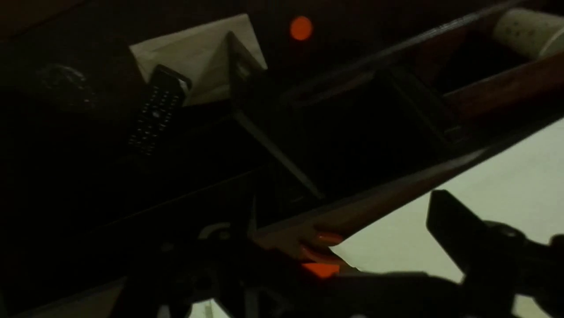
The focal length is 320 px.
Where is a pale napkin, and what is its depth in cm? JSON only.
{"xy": [194, 53], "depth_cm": 47.8}
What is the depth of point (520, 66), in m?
0.41
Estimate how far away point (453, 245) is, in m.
0.14
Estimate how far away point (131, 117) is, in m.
0.53
